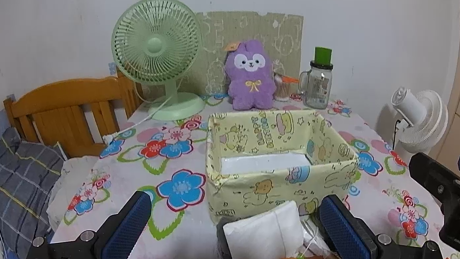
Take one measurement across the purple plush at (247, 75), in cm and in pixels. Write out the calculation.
Actual size: about 13.1 cm
Opposite edges: (228, 77), (272, 73)
Size in pixels = sqrt((272 - 228)^2 + (77 - 73)^2) = 44 px
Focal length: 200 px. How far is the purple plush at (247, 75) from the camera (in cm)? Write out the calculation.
Distance from the camera = focal length * actual size / size in pixels = 200 * 13.1 / 44 = 59.5 cm
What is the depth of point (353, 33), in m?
0.589
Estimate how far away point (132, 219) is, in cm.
8.2
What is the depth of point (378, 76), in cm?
67.3
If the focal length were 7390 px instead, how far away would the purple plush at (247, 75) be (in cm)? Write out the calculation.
Distance from the camera = focal length * actual size / size in pixels = 7390 * 13.1 / 44 = 2200.2 cm
